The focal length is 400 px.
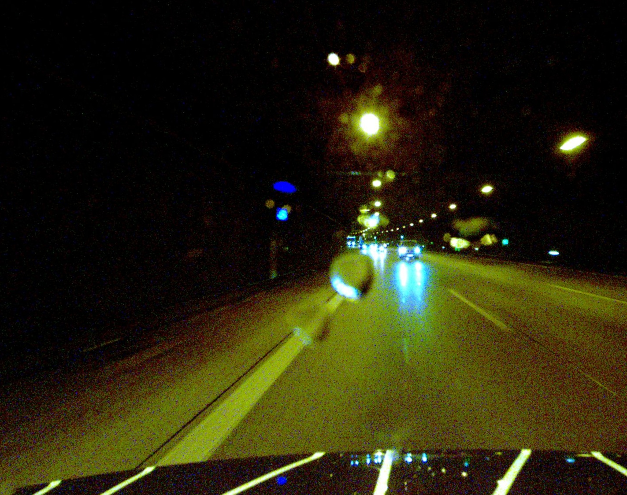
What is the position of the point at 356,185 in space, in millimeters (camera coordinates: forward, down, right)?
(23658, -3662, 2545)

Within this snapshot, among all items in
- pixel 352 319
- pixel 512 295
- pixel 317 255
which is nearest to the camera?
pixel 352 319

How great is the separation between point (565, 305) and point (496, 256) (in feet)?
88.2

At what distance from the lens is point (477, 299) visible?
35.3 feet

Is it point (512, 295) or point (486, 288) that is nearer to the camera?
point (512, 295)

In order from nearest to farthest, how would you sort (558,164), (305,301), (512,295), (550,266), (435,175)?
(512,295) < (305,301) < (558,164) < (435,175) < (550,266)

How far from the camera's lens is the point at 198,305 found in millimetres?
11662

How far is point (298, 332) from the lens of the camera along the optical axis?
8.13 m

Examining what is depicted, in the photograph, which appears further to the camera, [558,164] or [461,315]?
[558,164]

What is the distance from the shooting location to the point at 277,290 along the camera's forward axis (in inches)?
621

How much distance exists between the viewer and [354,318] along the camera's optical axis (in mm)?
9285

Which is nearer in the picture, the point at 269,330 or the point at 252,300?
the point at 269,330

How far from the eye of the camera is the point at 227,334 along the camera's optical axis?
27.9 ft

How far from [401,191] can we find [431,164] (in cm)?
941

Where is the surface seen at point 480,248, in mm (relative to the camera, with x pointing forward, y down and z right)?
(42268, 117, 18471)

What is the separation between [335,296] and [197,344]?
6.31 m

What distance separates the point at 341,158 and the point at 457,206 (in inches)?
797

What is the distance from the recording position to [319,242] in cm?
3183

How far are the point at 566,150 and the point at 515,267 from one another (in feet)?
34.2

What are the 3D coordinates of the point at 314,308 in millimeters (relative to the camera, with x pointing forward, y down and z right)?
(11054, 1658, 55)

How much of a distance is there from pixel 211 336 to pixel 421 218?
49086 mm

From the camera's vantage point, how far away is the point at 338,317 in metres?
9.37

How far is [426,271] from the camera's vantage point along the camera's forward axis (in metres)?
22.6
